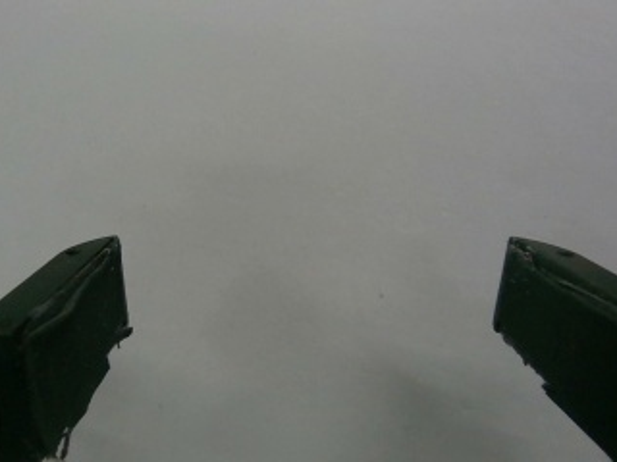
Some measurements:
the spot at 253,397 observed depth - 5 inches
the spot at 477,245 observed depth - 6 inches
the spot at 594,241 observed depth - 6 inches
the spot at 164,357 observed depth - 5 inches
